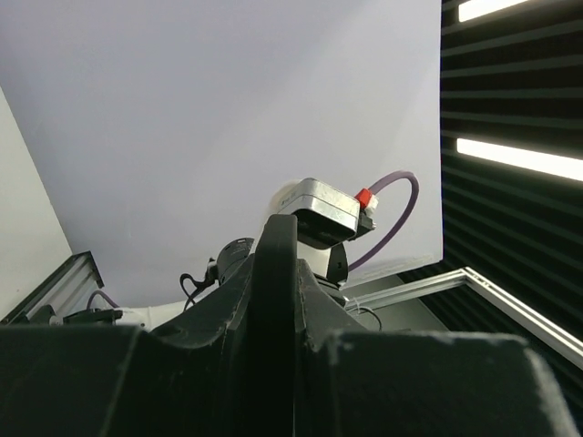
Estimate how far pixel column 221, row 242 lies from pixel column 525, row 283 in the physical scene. Around 2.53 meters.
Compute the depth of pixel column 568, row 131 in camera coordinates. Around 1.93 meters.
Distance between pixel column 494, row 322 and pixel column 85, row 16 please Around 3.30 meters.
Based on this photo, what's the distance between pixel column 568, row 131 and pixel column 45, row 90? Around 2.36 meters.
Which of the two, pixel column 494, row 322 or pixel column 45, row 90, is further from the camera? Pixel column 494, row 322.
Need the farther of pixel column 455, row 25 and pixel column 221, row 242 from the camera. Pixel column 455, row 25.
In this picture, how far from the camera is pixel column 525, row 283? Around 2.55 meters.
